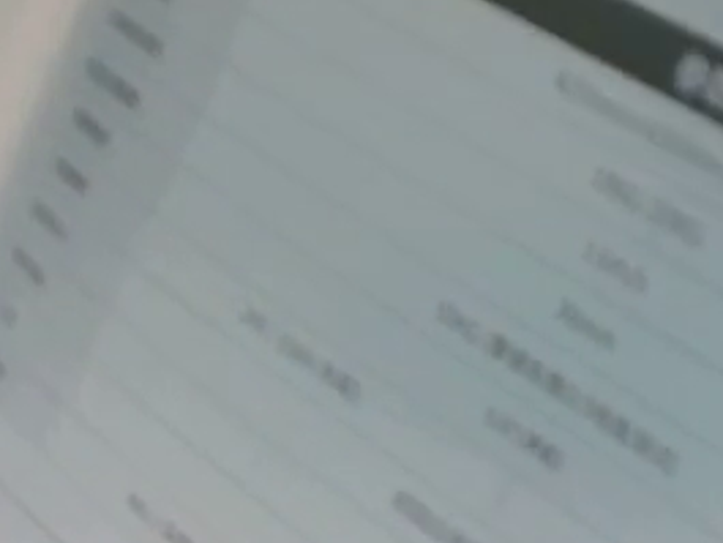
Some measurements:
Question: What's the range from the camera to the point at [429, 175]? No need to be exact. Write numbers in words.
Answer: Twenty-three centimetres

Question: Looking at this photo, what's the depth of the point at [145, 538]? No need to be exact. Write numbers in words.
Answer: Twenty-five centimetres

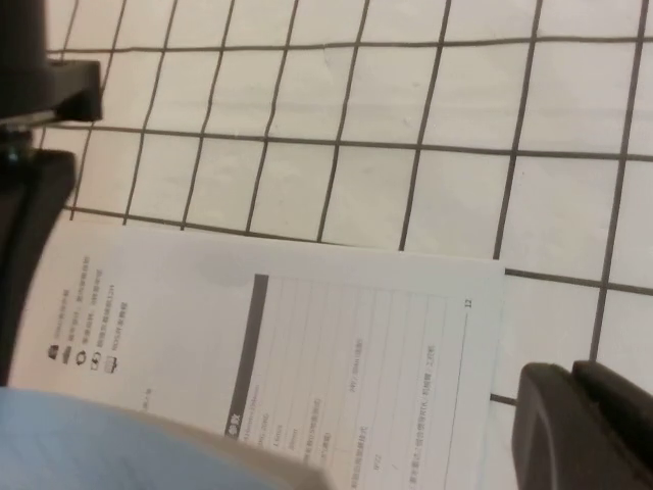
Question: What's the range from the camera to the point at [626, 172]? No need to be exact. Write numbers in words.
Answer: Twenty-four centimetres

Question: Looking at this photo, what's the depth of the point at [66, 70]? No need to be exact. Write numbers in words.
Answer: Nineteen centimetres

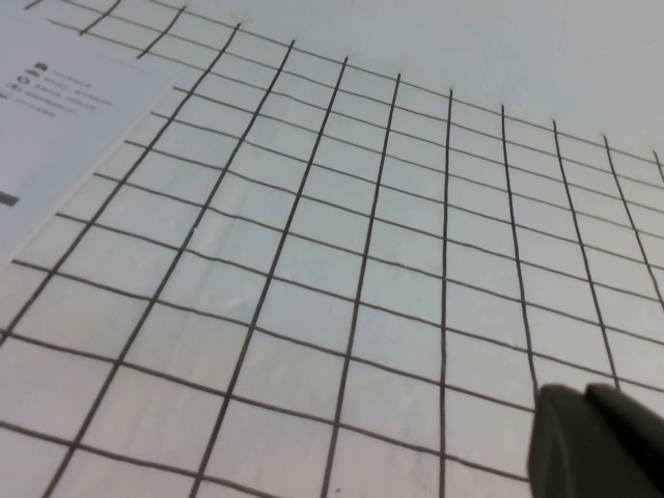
Question: What's the range from the camera to the point at [534, 458]? No need to be exact. Write numbers in words.
Answer: Twelve centimetres

Question: Looking at this photo, what's the depth of the point at [344, 79]? No need to be exact. Write numbers in words.
Answer: Fifty-four centimetres

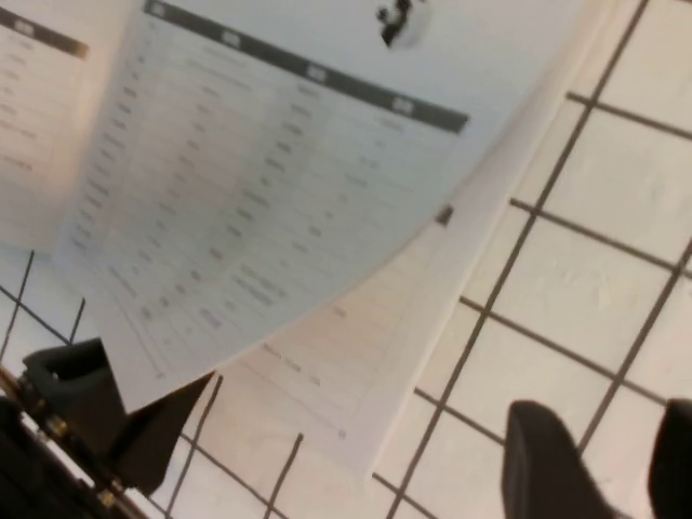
Question: What's the range from the camera to the point at [505, 187]? No need to be exact. Write numbers in words.
Answer: Twenty-four centimetres

Question: Looking at this photo, what's the depth of the point at [417, 285]? No need to be exact. Write numbers in words.
Answer: Twenty-six centimetres

